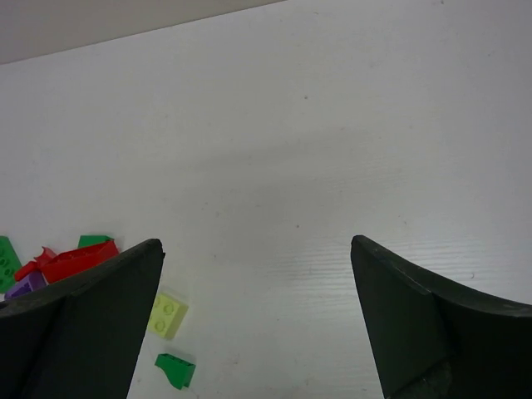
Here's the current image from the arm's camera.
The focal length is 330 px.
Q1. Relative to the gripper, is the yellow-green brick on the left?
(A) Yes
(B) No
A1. A

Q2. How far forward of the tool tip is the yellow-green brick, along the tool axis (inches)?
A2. 1.3 in

